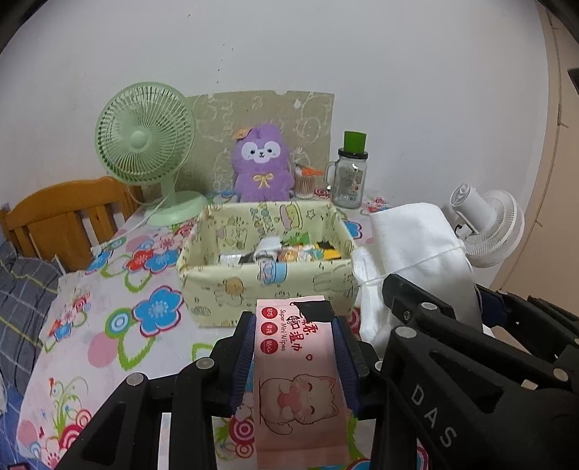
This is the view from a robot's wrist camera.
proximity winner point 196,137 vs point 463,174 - point 196,137
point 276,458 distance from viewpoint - 6.6 centimeters
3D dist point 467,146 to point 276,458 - 96.1 centimeters
